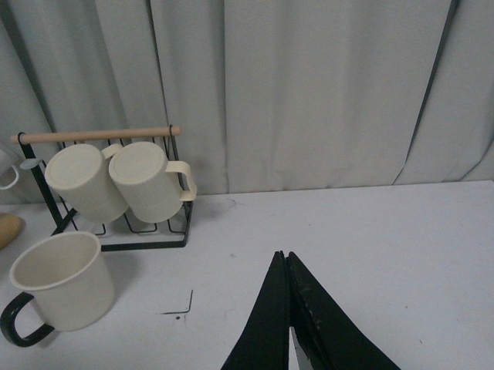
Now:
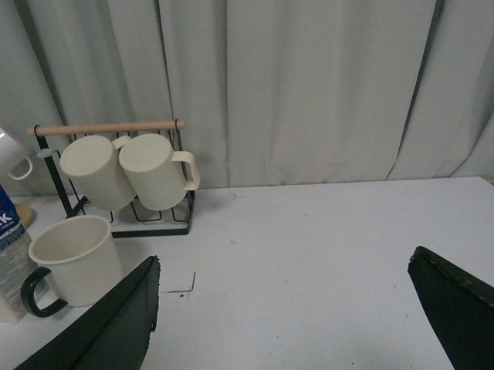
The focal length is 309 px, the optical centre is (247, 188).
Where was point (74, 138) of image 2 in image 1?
[63, 145]
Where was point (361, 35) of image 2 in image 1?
[370, 32]
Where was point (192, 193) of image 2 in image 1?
[189, 202]
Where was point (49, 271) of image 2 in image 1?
[32, 297]
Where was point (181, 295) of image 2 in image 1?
[177, 317]
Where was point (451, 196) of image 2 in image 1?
[462, 202]
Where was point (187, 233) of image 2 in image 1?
[184, 245]
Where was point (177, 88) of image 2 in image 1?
[172, 91]
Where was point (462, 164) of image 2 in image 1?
[474, 168]
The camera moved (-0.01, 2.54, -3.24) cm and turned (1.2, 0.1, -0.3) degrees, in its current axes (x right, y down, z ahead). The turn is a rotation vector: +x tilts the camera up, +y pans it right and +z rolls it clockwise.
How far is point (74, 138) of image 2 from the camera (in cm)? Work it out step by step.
Match in image 1: (63, 145)
Lens distortion: small
Corrected for the turn = (63, 145) rotated by (-1.2, -0.1, 0.3) degrees = (63, 151)
Shift in y = 151 − 138 = 13 px
Pixels from centre = 151 − 188 = -37 px
Depth = (focal length × move down − pixels from centre × move ahead) / shift = (309 × 2.54 − (-37) × (-3.24)) / 13 = (784.86 − 119.88) / 13 = 664.98 / 13 = 51.2 cm
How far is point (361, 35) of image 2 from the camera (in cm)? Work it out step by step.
Match in image 1: (370, 32)
Lens distortion: small
Corrected for the turn = (370, 32) rotated by (-1.2, -0.1, 0.3) degrees = (369, 41)
Shift in x = 369 − 361 = 8 px, too small to triangulate
Estimated depth ≈ 47.9 cm
